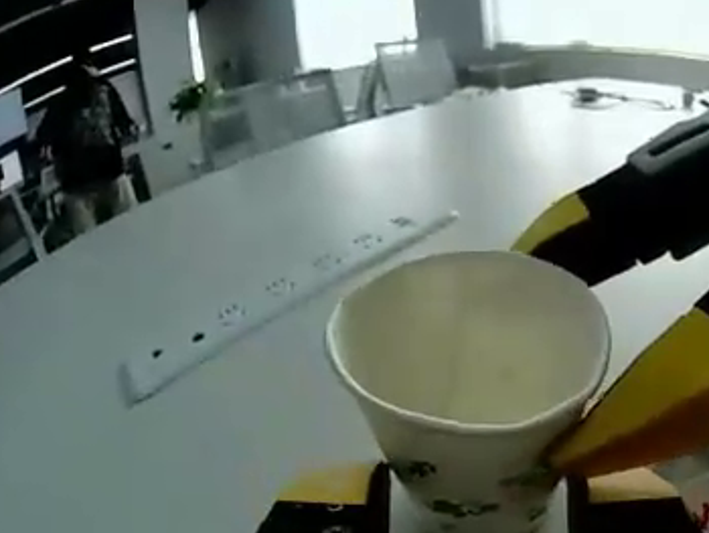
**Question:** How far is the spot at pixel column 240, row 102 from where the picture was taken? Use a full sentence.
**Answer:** The camera depth at the spot at pixel column 240, row 102 is 182.1cm.

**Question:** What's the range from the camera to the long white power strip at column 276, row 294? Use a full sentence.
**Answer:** The z-distance from the camera to the long white power strip at column 276, row 294 is 30.8cm.

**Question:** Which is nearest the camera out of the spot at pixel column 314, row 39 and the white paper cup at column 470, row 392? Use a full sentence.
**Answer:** Measured from the camera, the closer of the spot at pixel column 314, row 39 and the white paper cup at column 470, row 392 is the white paper cup at column 470, row 392.

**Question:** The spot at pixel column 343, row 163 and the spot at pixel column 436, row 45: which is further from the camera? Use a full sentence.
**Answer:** Between the spot at pixel column 343, row 163 and the spot at pixel column 436, row 45, the one lying at greater depth is the spot at pixel column 436, row 45.

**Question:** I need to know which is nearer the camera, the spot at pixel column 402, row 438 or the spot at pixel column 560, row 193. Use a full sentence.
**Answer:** Comparing the spot at pixel column 402, row 438 and the spot at pixel column 560, row 193, the smaller distance from the camera belongs to the spot at pixel column 402, row 438.

